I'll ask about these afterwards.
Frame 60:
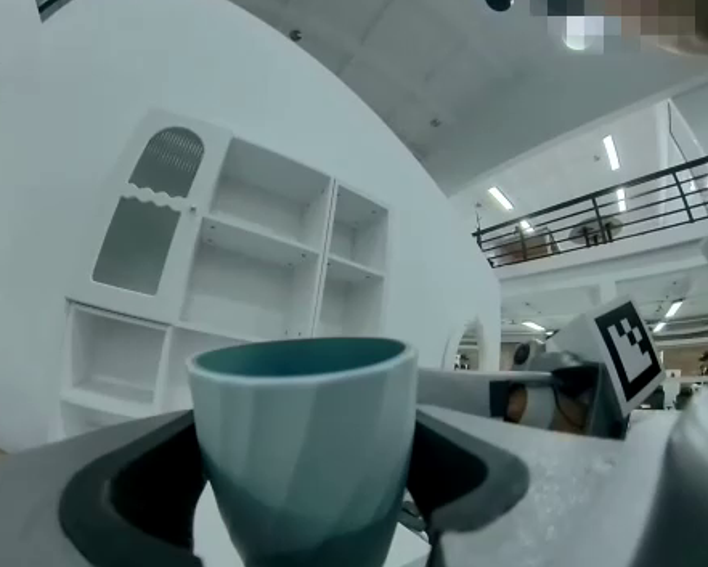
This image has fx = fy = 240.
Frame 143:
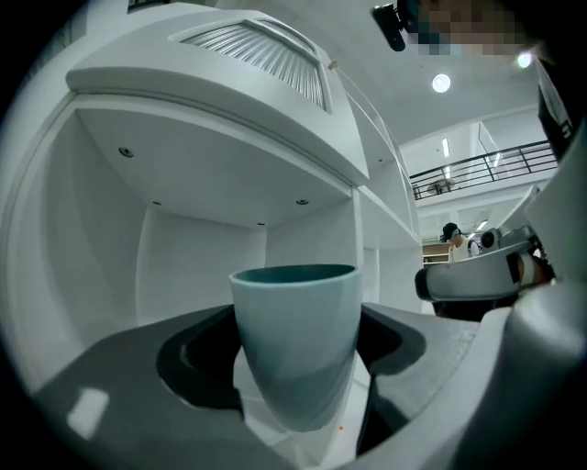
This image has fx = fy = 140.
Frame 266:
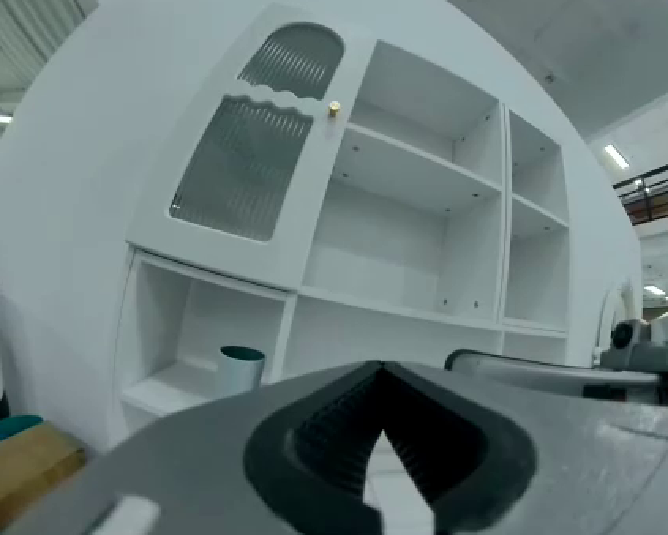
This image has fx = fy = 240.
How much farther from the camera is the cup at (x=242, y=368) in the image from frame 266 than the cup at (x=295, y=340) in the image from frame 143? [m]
0.308 metres
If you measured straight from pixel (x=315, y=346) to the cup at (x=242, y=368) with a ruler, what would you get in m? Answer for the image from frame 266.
0.251 metres
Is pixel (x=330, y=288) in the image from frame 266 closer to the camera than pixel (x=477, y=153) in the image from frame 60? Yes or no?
Yes
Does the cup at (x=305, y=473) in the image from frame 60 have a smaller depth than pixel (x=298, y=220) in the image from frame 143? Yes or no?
Yes
